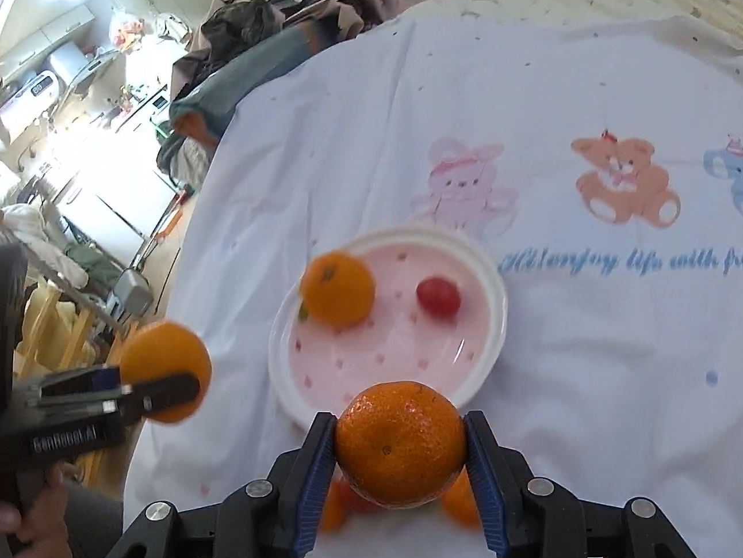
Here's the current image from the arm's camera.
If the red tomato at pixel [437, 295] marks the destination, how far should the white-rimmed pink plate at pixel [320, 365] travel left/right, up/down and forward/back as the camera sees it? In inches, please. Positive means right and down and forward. (3.8, -2.2, -1.0)
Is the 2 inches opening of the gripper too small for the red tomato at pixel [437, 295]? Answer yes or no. No
